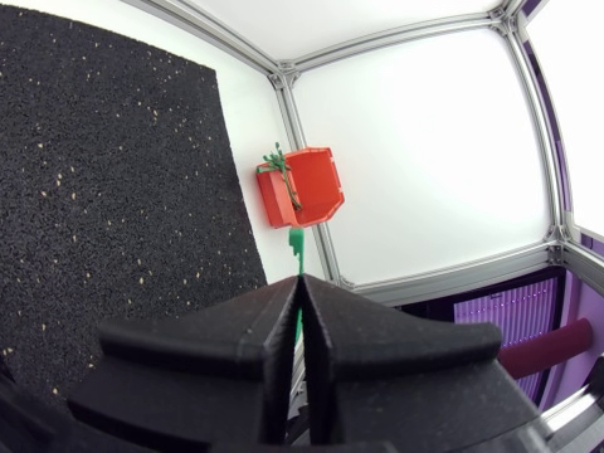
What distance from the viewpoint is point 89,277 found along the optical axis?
202mm

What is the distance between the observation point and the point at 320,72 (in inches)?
30.17

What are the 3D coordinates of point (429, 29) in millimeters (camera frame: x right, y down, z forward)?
(369, -552, 609)

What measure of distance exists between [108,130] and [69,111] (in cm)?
5.3

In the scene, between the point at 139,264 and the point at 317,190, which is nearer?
the point at 139,264

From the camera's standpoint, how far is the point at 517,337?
2226 millimetres

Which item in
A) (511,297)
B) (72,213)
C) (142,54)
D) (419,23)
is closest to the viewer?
(72,213)

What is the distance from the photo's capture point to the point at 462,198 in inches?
28.60

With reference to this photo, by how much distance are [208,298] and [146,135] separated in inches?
8.70

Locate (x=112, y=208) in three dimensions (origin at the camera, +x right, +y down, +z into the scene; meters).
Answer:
(-0.188, -0.015, 0.239)

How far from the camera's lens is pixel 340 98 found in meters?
0.769

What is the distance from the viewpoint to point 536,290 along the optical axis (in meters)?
2.101

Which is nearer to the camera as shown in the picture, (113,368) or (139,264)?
(113,368)

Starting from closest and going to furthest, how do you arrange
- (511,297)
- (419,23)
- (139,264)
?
(139,264) → (419,23) → (511,297)

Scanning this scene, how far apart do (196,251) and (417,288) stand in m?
0.661

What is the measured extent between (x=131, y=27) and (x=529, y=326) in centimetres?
353.3

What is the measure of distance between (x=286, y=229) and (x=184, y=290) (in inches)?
14.44

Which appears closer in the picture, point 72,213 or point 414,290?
point 72,213

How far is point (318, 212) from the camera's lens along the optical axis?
0.631 meters

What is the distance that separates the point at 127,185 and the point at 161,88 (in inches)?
6.19

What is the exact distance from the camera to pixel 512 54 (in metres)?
0.563

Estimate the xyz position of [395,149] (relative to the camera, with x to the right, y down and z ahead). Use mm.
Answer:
(267, -216, 757)

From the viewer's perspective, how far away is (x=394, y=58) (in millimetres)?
691
